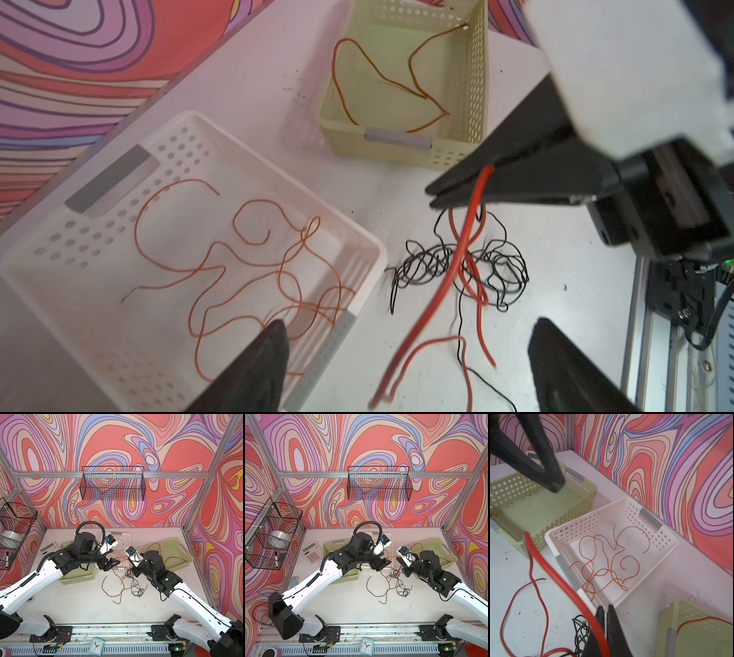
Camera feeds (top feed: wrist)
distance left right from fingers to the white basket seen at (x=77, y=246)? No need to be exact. left: 35 cm
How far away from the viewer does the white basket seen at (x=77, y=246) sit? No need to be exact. about 33 cm
